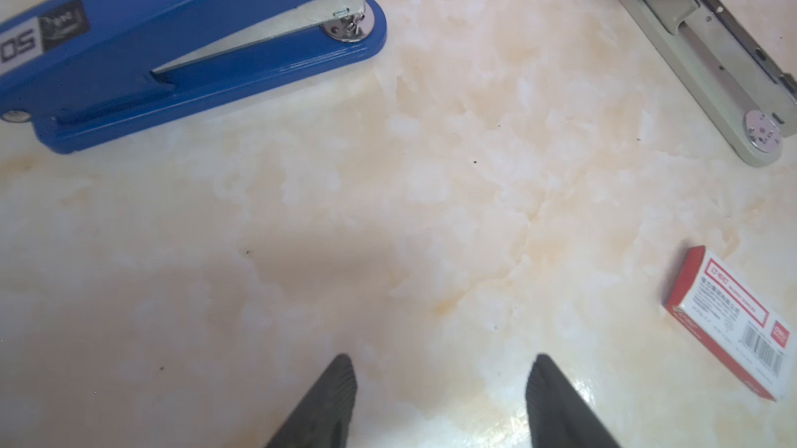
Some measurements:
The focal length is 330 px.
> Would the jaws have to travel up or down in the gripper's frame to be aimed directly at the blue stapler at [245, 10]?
It's up in the gripper's frame.
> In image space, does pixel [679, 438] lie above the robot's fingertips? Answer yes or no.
No.
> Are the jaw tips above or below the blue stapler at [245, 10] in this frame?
The jaw tips appear below the blue stapler at [245, 10] in the frame.
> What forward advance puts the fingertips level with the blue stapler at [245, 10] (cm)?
I'd say 7.8cm.
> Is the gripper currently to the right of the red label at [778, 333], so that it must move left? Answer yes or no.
no
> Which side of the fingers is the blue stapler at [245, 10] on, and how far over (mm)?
Close to 71mm to the left.
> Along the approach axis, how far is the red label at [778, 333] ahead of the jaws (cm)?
Close to 6.6cm.
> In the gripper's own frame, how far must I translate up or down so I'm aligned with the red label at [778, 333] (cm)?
Go 6.4cm down.
